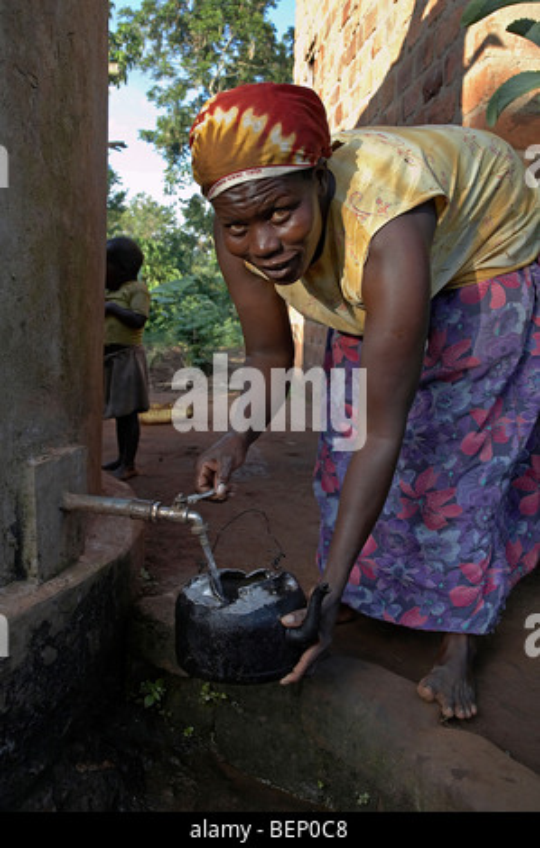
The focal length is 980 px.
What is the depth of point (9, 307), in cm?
159.9
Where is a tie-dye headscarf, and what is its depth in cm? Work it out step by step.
Position in the image: (257, 134)
Edge pixels: (192, 156), (325, 114)
Apparent size = sqrt((325 - 192)^2 + (156 - 114)^2) = 139 px
True size: about 20.6 cm
Depth = focal length * true size / apparent size = 980 * 20.6 / 139 = 145.2 cm
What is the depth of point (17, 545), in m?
1.677
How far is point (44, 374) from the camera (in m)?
1.702
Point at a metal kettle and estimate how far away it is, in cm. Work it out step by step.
Position in the image: (242, 626)
Edge pixels: (176, 639), (320, 610)
Apparent size = sqrt((320 - 176)^2 + (639 - 610)^2) = 147 px
True size: about 22.4 cm
Depth = focal length * true size / apparent size = 980 * 22.4 / 147 = 149.3 cm
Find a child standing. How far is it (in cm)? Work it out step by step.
Position in the image: (125, 350)
Edge pixels: (125, 237), (125, 479)
Apparent size = 479 - 237 = 242 px
True size: about 88.5 cm
Depth = focal length * true size / apparent size = 980 * 88.5 / 242 = 358.4 cm
